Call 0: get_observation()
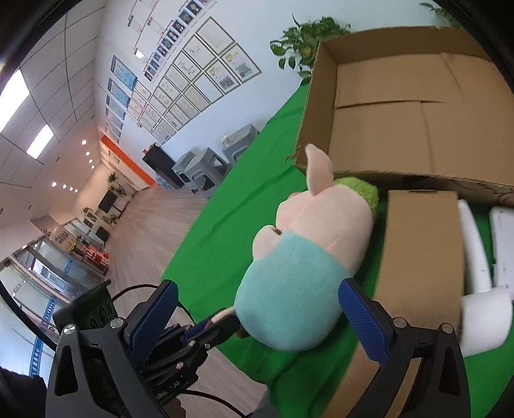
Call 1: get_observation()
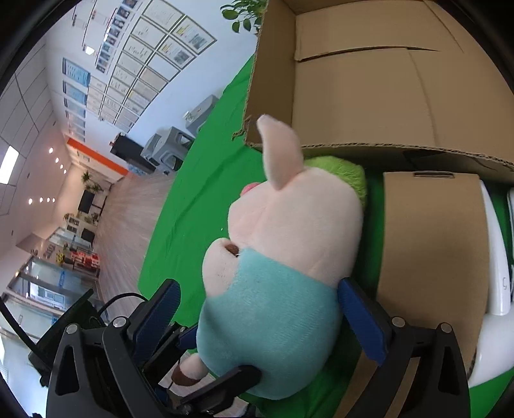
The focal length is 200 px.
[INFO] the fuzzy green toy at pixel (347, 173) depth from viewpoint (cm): 11.8
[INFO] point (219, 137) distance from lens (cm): 35.8
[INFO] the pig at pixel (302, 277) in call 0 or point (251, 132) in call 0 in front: pig at pixel (302, 277) in call 0
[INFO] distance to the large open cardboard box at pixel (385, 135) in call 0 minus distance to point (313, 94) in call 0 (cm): -5.3
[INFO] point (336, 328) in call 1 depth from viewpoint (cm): 10.0
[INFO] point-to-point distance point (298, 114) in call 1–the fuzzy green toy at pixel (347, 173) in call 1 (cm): 12.3
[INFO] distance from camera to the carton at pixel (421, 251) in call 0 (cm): 13.3
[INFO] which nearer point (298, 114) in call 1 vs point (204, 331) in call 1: point (204, 331) in call 1
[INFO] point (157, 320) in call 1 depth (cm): 7.7
